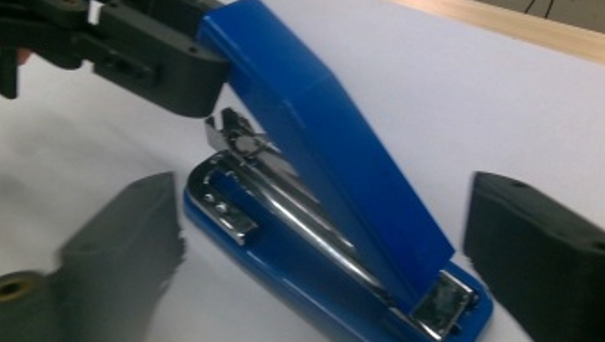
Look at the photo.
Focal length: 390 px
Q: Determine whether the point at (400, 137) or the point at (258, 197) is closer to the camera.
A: point at (258, 197)
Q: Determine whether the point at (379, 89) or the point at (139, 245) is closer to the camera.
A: point at (139, 245)
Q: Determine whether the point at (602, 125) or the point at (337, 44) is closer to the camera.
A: point at (602, 125)
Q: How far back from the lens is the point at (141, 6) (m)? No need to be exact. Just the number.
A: 0.15
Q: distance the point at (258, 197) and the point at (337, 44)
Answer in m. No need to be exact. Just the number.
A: 0.18
